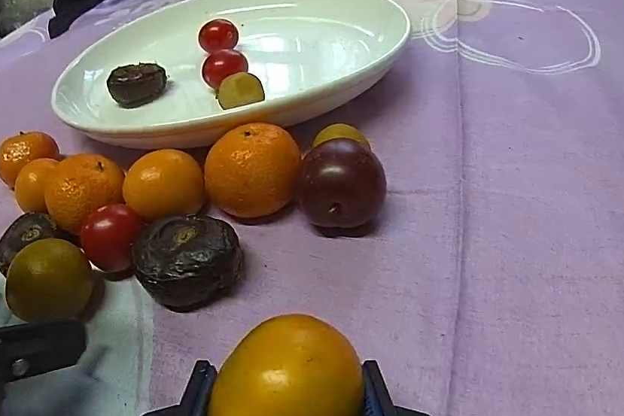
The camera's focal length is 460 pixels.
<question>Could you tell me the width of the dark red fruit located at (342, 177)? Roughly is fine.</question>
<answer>approximately 0.04 m</answer>
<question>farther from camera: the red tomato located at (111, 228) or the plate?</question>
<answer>the plate</answer>
